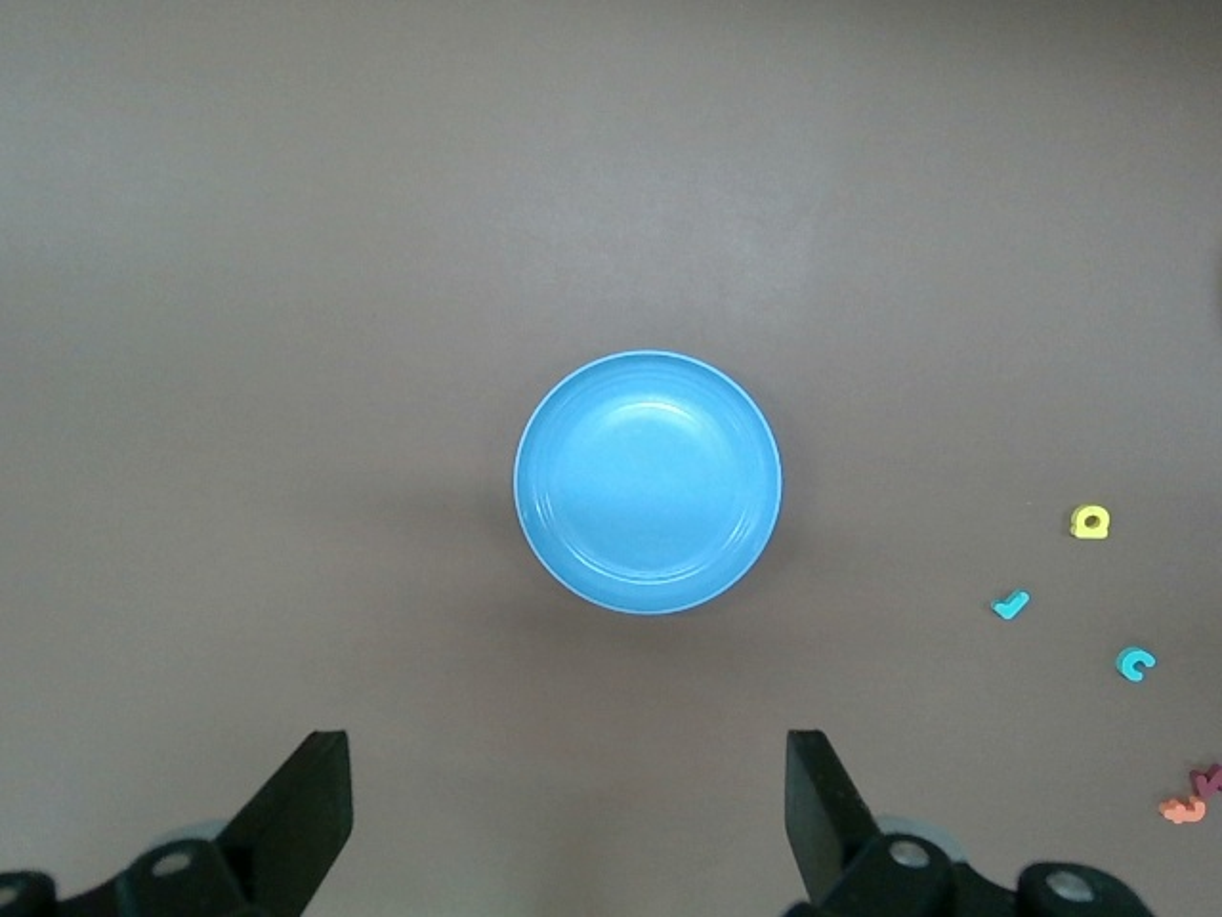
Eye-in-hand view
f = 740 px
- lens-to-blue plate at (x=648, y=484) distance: 22.2 inches
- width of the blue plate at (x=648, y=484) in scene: 7.8 inches
